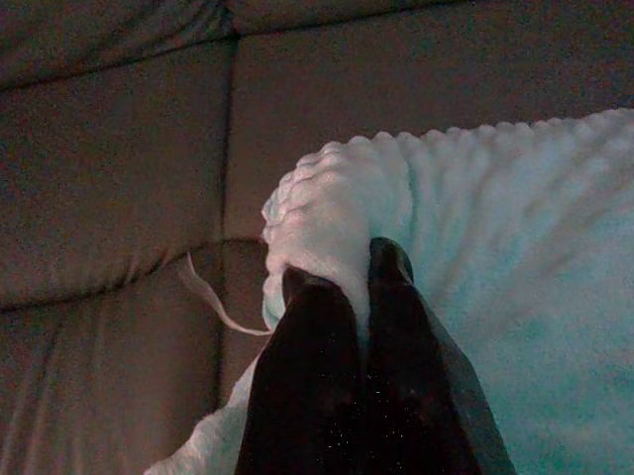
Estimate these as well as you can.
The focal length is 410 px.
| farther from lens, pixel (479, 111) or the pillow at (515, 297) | pixel (479, 111) |
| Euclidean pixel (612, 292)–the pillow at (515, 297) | 2 centimeters |
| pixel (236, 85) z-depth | 46 centimeters |
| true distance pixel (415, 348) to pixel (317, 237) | 3 centimeters |
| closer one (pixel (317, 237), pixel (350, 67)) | pixel (317, 237) |
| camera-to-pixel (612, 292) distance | 10 centimeters |
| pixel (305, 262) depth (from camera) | 8 centimeters |
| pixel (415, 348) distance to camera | 6 centimeters |
